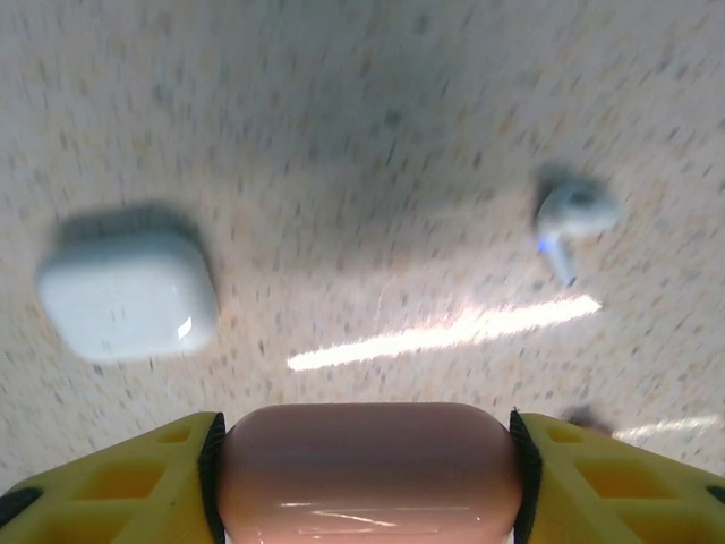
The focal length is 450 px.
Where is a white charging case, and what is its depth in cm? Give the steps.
Location: (121, 299)
Endpoints: (44, 309), (212, 287)
Size in the image = √((212 − 44)² + (309 − 287)²) = 169 px
Real size ≈ 5.8 cm
Distance from the camera = focal length × real size ÷ size in the image = 450 × 5.8 ÷ 169 = 15.4 cm
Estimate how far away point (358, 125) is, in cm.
13.7
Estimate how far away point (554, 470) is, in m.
0.068
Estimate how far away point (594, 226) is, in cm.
13.0
